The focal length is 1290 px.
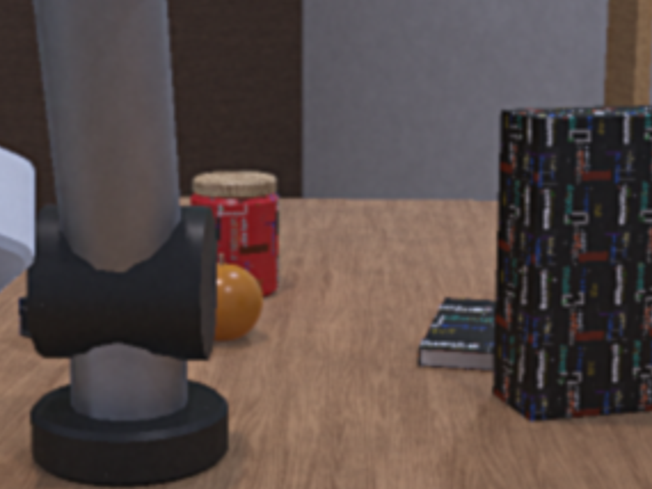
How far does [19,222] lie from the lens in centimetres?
37.4

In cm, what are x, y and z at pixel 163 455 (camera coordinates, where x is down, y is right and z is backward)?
(12.9, -9.9, -78.8)

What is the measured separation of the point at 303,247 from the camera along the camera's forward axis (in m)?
1.518

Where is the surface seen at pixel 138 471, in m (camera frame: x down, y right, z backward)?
(0.139, -0.114, -0.784)

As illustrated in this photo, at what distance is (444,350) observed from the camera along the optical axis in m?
1.042

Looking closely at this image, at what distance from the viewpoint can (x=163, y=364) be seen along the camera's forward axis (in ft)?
2.652

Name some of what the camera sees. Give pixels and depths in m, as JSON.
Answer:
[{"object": "jar", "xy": [243, 222], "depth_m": 1.238}, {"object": "box", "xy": [618, 259], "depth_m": 0.913}]

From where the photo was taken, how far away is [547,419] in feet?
3.022

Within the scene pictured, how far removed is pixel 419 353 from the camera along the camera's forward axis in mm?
1047

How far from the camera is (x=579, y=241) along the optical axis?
90.2 centimetres

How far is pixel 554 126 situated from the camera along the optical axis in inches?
34.64
